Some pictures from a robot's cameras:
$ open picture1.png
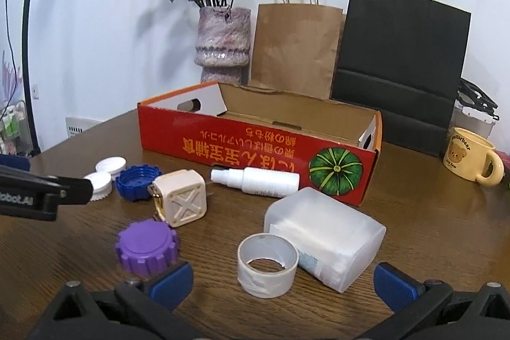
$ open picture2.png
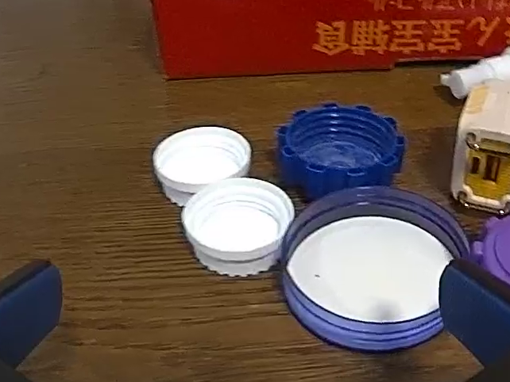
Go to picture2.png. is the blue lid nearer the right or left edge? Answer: right
